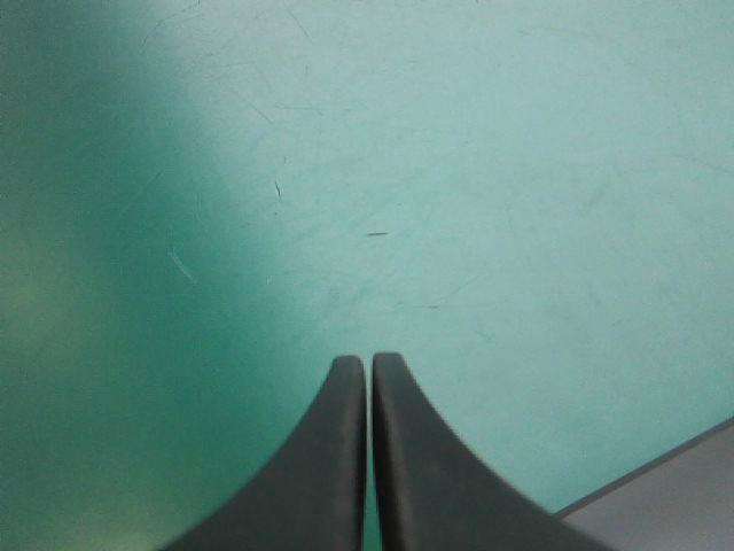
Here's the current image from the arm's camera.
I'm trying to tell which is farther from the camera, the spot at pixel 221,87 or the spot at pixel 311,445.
spot at pixel 221,87
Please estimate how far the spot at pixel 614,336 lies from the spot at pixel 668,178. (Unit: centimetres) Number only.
7.8
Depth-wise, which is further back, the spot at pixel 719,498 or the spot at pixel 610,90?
spot at pixel 610,90
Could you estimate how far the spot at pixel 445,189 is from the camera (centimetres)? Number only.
25.3
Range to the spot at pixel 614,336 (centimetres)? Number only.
22.5
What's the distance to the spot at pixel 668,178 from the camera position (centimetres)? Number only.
25.1
